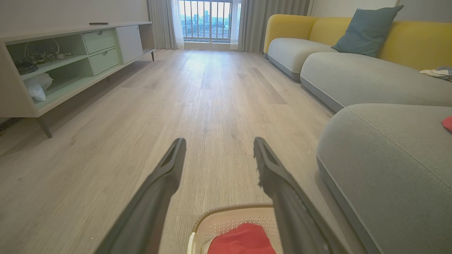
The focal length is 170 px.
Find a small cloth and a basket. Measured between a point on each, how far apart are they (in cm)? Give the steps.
Small cloth: pixel (245, 240), depth ~ 46.0 cm
Basket: pixel (221, 219), depth ~ 46.0 cm
Gap in the image plane ~ 8.7 cm
Depth gap = 46.0 - 46.0 = 0.0 cm
Distance = sqrt(gap in the image plane**2 + depth gap**2) = sqrt(8.7**2 + 0.0**2) = 8.7 cm
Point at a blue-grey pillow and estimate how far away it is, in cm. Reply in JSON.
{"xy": [363, 40], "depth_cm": 153.9}
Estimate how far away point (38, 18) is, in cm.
109.0
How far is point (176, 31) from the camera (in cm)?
331.9
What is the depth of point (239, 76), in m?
2.016
